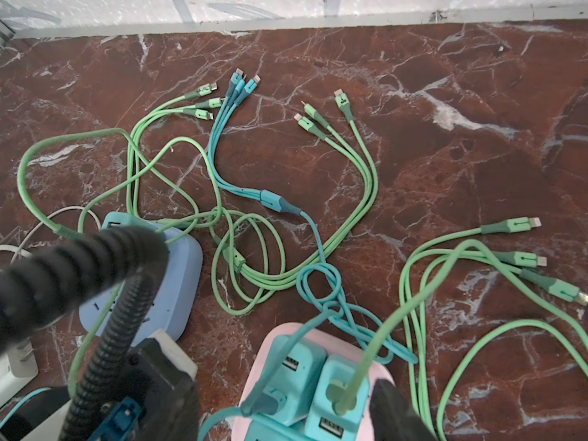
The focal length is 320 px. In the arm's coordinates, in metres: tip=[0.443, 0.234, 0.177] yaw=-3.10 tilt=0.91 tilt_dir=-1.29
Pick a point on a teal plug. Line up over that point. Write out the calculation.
Teal plug: at (331, 428)
Where the gripper would land: (323, 377)
Offset right in the picture ~ 0.002 m
Offset up in the picture ~ -0.022 m
Picture right, in the arm's axes = (cos(yaw), sin(yaw)) = (cos(-3.10), sin(-3.10)) = (-0.999, -0.042)
Picture up, in the arm's axes = (-sin(yaw), cos(yaw)) = (0.042, -0.999)
Move = offset right * picture right + offset up * picture up = 0.002 * (-0.999, -0.042) + (-0.022) * (0.042, -0.999) = (-0.003, 0.022) m
Target = tip + move = (0.443, 0.234) + (-0.003, 0.022) = (0.440, 0.256) m
Length of the move = sqrt((-0.003)**2 + 0.022**2) = 0.022 m
Lined up to begin with (within 0.02 m)? 0.022 >= 0.02, so no
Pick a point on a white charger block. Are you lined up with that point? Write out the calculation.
White charger block: at (4, 372)
Where the gripper would land: (323, 377)
Offset right in the picture ~ -0.297 m
Offset up in the picture ~ -0.001 m
Picture right, in the arm's axes = (cos(yaw), sin(yaw)) = (cos(-3.10), sin(-3.10)) = (-0.999, -0.042)
Picture up, in the arm's axes = (-sin(yaw), cos(yaw)) = (0.042, -0.999)
Move = offset right * picture right + offset up * picture up = -0.297 * (-0.999, -0.042) + (-0.001) * (0.042, -0.999) = (0.297, 0.013) m
Target = tip + move = (0.443, 0.234) + (0.297, 0.013) = (0.740, 0.247) m
Length of the move = sqrt(0.297**2 + 0.013**2) = 0.297 m
Lined up (within 0.02 m)? 0.297 >= 0.02, so no
